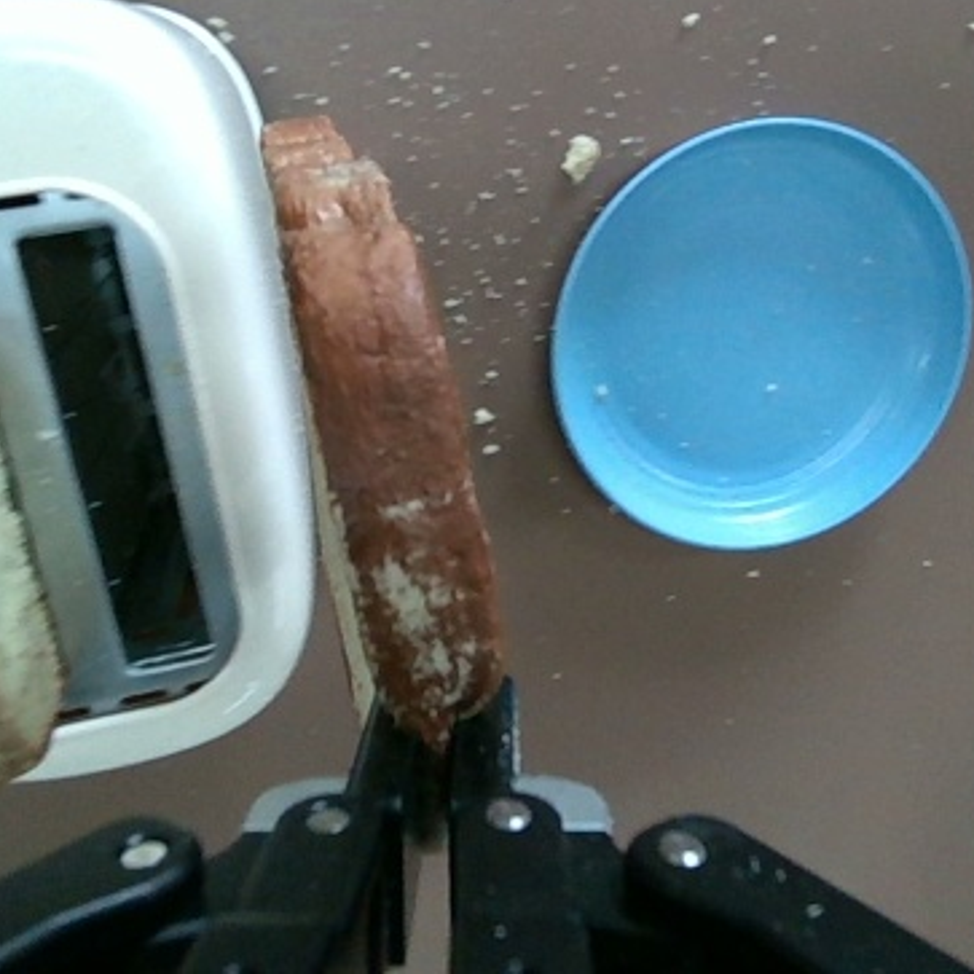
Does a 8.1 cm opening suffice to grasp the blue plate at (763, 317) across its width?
no

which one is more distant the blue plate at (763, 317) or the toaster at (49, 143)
the blue plate

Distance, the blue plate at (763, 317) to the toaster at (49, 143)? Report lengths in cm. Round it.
32 cm

